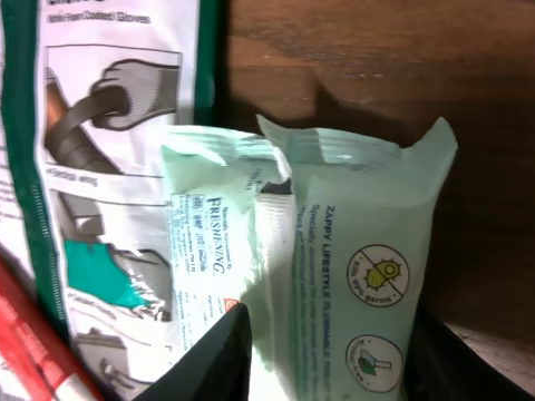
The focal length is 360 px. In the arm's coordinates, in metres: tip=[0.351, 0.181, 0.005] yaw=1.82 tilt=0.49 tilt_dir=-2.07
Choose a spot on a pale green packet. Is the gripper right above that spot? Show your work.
Pale green packet: at (367, 182)
Where the gripper would land: (314, 331)
Error right in the image ≈ 0.014 m
Error up in the image ≈ 0.040 m
Image right, in the arm's axes = (cos(yaw), sin(yaw)) = (cos(1.82), sin(1.82)) = (-0.247, 0.969)
Image up, in the arm's axes = (-sin(yaw), cos(yaw)) = (-0.969, -0.247)
Move = error right × image right + error up × image up = 0.014 × (-0.247, 0.969) + 0.040 × (-0.969, -0.247) = (-0.042, 0.004) m
Target = tip + move = (0.351, 0.181) + (-0.042, 0.004) = (0.309, 0.185) m
Distance to move = √((-0.042)² + 0.004²) = 0.042 m
Lined up (within 0.02 m)? 0.042 ≥ 0.02, so no
